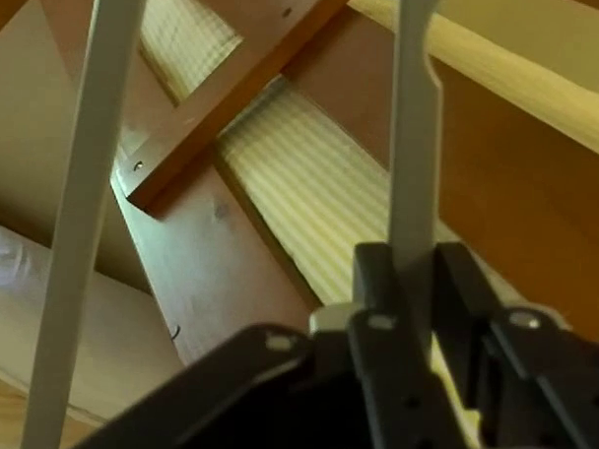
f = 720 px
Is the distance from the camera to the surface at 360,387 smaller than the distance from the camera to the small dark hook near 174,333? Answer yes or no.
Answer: yes
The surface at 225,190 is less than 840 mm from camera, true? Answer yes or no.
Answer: yes
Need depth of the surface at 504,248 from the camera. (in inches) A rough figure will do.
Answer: 14
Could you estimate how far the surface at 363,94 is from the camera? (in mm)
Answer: 493
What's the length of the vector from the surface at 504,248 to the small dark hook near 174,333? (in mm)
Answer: 229
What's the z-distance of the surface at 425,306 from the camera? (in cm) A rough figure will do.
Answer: 16
